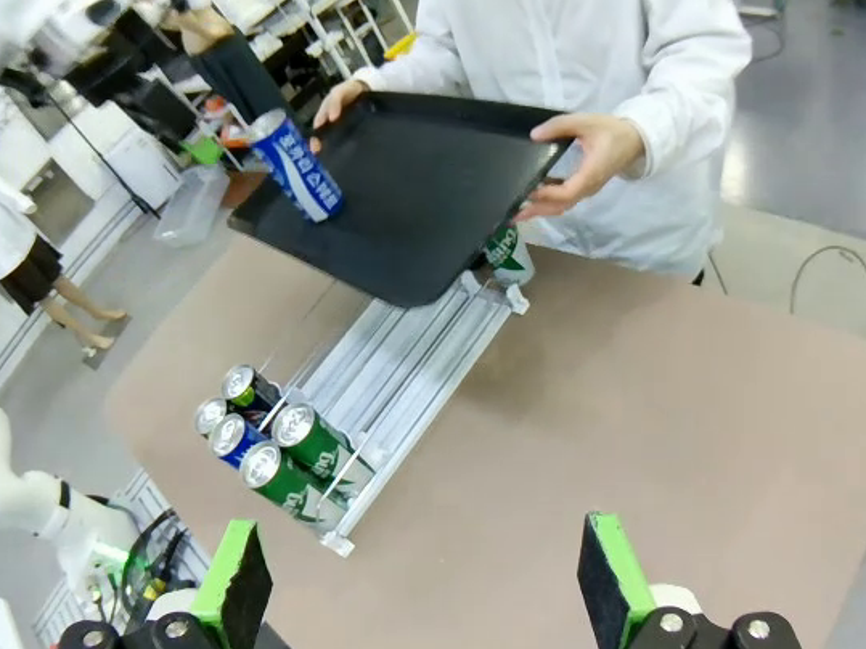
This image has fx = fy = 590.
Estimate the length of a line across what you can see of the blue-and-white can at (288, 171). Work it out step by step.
True size ≈ 5.1 cm
Endpoints: (274, 181), (313, 154)
Apparent size = sqrt((313 - 274)^2 + (181 - 154)^2) = 47 px
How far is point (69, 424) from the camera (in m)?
2.828
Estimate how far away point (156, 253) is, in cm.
352.6
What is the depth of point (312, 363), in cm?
83.4
